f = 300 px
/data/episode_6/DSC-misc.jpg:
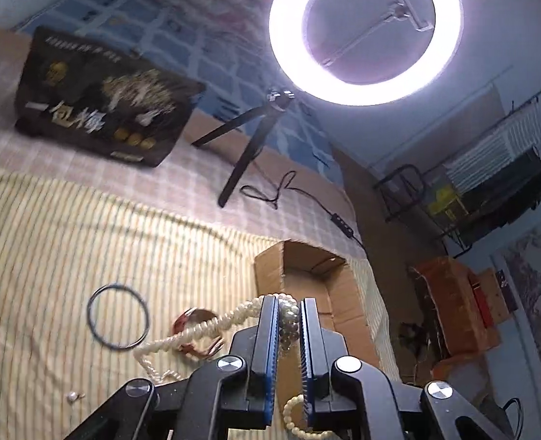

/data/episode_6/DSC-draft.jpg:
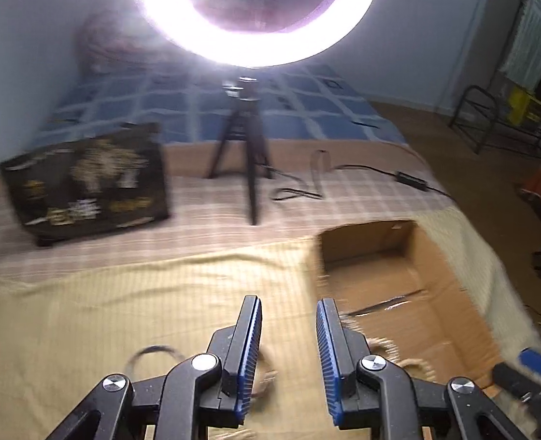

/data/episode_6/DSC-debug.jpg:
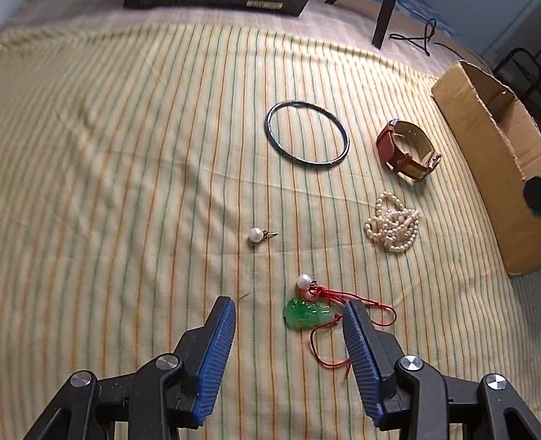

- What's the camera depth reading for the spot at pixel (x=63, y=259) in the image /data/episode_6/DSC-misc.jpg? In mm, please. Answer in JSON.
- {"answer_mm": 257}
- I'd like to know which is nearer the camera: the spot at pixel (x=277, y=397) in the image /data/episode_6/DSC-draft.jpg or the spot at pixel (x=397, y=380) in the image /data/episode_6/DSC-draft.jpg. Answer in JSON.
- {"answer": "spot at pixel (x=397, y=380) in the image /data/episode_6/DSC-draft.jpg"}
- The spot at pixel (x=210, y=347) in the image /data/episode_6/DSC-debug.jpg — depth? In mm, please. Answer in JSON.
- {"answer_mm": 89}
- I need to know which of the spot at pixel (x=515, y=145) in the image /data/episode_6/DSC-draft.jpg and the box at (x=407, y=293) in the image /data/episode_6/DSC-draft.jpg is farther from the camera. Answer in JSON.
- {"answer": "spot at pixel (x=515, y=145) in the image /data/episode_6/DSC-draft.jpg"}
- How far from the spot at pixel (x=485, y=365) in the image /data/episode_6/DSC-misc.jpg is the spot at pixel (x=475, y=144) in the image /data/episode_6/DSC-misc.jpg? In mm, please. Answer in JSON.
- {"answer_mm": 2349}
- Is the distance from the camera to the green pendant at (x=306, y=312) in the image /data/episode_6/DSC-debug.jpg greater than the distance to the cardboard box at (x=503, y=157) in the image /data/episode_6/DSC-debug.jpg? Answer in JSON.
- {"answer": false}
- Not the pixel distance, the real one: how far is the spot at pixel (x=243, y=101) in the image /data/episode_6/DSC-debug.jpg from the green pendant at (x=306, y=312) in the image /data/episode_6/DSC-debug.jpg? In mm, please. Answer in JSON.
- {"answer_mm": 167}
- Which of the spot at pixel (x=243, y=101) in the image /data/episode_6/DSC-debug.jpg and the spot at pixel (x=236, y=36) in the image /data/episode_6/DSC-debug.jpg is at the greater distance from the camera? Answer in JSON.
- {"answer": "spot at pixel (x=236, y=36) in the image /data/episode_6/DSC-debug.jpg"}
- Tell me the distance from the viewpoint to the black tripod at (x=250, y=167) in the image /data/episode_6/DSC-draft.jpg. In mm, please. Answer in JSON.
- {"answer_mm": 411}
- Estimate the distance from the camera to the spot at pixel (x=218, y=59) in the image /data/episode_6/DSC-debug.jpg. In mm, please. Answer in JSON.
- {"answer_mm": 241}
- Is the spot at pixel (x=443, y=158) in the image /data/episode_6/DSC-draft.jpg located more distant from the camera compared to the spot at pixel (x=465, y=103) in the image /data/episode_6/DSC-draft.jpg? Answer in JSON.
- {"answer": false}
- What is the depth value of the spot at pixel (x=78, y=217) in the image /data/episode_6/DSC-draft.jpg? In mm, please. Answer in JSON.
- {"answer_mm": 349}
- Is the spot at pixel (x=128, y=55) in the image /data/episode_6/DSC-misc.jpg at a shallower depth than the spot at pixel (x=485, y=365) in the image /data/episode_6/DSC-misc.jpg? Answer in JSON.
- {"answer": true}
